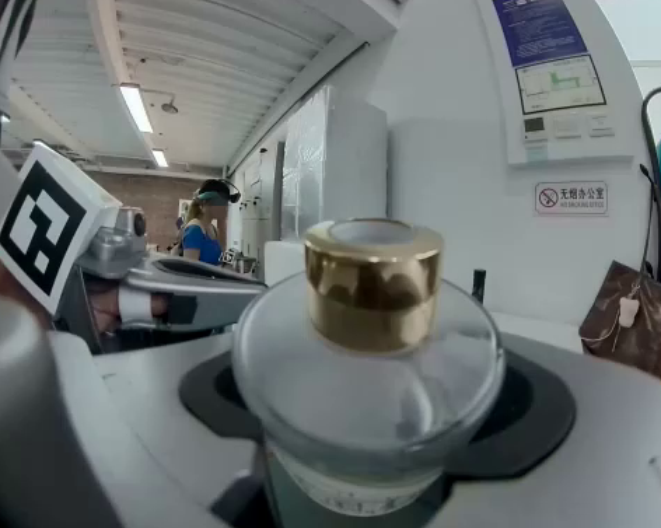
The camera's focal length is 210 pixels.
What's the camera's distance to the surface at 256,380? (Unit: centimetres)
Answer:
7.3 centimetres
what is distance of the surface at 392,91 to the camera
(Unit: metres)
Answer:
0.871 metres
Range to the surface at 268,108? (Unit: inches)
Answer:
87.1 inches
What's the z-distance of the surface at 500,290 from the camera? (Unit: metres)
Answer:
0.614 metres
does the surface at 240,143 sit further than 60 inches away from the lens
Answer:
Yep
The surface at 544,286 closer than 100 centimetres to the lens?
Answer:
Yep
